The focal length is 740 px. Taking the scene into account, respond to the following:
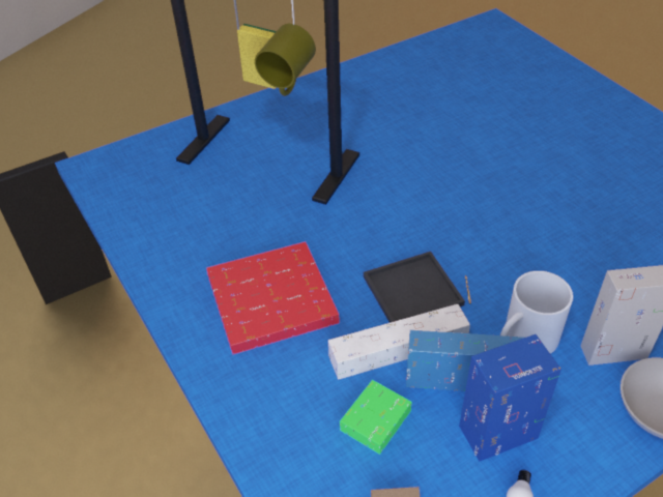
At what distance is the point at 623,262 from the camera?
1252 millimetres

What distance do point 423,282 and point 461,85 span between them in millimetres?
605

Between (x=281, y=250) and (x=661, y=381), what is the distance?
63.5 centimetres

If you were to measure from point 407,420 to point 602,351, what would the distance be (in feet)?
1.019

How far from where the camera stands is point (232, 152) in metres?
1.492

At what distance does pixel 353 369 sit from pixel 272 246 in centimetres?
30.7

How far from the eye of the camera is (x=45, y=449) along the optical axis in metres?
2.037

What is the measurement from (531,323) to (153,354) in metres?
1.461

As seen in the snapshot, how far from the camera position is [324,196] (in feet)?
4.510

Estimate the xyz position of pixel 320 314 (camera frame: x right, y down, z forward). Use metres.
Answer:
(-0.017, 0.104, 1.162)

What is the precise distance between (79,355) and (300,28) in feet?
4.705

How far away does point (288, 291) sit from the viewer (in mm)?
1197

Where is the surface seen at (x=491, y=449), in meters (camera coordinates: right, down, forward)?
(0.217, 0.273, 0.990)

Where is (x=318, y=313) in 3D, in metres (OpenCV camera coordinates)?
(-0.020, 0.102, 1.163)

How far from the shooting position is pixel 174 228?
1343 mm

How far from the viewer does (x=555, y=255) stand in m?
1.268

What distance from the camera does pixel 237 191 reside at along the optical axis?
1.410m

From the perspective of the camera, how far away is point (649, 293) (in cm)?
99.4
